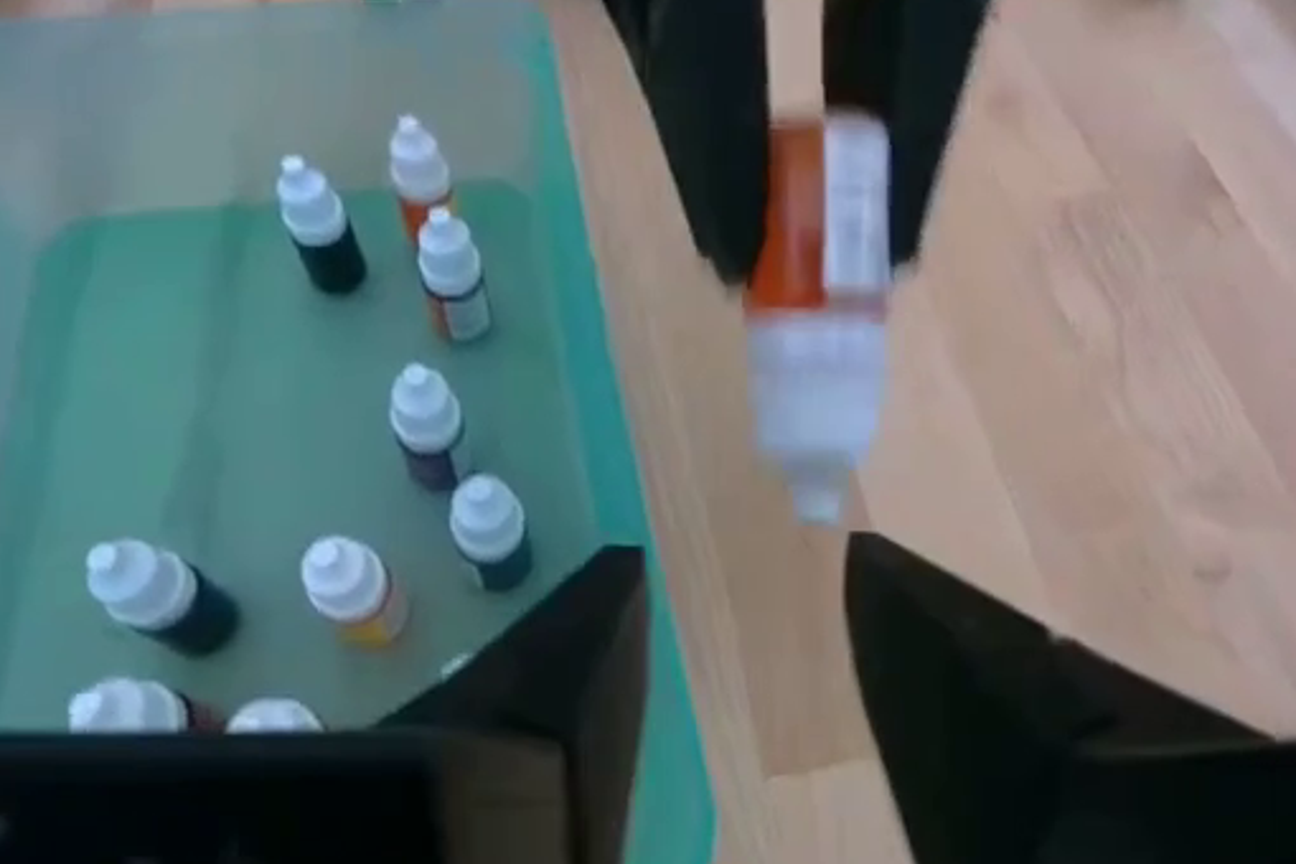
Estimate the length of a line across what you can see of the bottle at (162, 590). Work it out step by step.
True span ≈ 1.8 cm
Edges: (143, 630), (179, 558)
Span in pixels = √((179 - 143)² + (630 - 558)²) = 80 px
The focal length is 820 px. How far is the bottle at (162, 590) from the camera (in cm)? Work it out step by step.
Distance from the camera = focal length × true span / span in pixels = 820 × 1.8 / 80 = 18.4 cm
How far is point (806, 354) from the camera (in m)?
0.09
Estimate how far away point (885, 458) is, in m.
0.25
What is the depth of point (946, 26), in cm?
9.0
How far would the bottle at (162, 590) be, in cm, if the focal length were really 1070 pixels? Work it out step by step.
Distance from the camera = focal length × true span / span in pixels = 1070 × 1.8 / 80 = 24.1 cm
